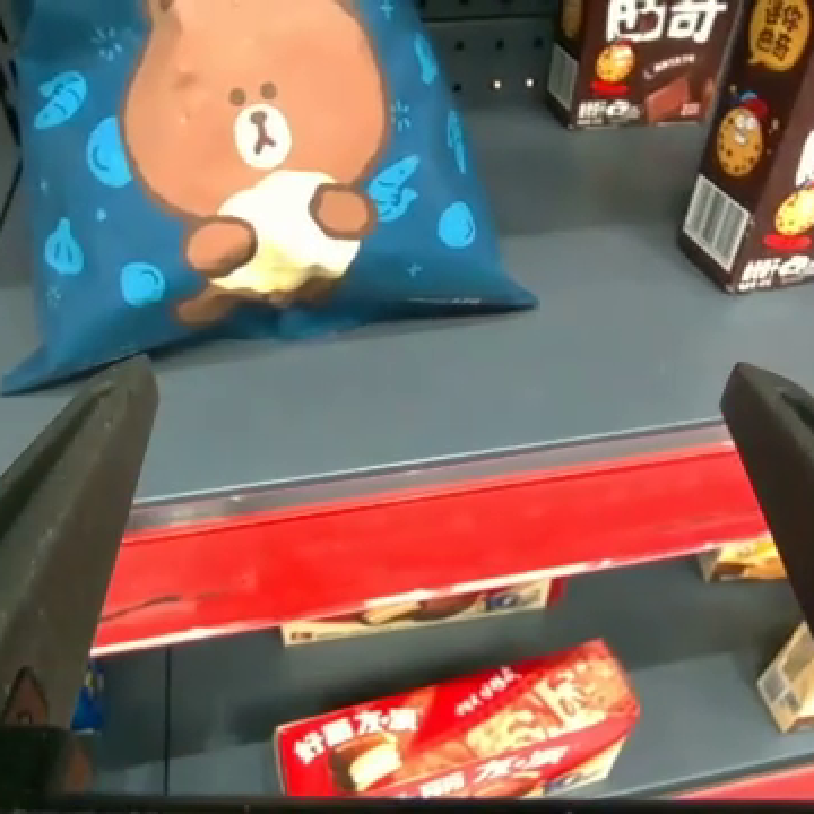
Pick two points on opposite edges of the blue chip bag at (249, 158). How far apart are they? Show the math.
True size: about 15.2 cm
Edge pixels: (28, 195), (461, 123)
Size in the image = sqrt((461 - 28)^2 + (195 - 123)^2) = 439 px
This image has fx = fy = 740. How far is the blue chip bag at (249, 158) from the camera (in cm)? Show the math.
Depth = focal length * true size / size in the image = 740 * 15.2 / 439 = 25.6 cm
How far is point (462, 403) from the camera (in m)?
0.269
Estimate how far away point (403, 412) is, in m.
0.265
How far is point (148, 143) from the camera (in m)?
0.228
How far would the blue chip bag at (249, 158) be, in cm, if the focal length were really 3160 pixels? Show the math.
Depth = focal length * true size / size in the image = 3160 * 15.2 / 439 = 109.4 cm
